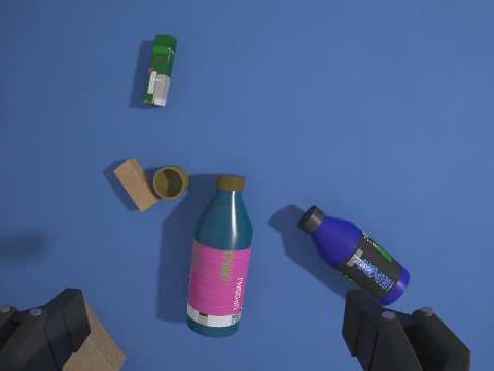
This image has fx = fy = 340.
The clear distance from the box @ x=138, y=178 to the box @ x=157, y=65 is 65 mm.
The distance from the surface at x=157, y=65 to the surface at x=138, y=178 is 127 mm.
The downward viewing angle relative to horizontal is 81°.
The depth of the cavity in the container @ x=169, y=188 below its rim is 22 mm.
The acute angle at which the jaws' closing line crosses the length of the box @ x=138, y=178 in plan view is 56°.
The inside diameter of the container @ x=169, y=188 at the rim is 31 mm.
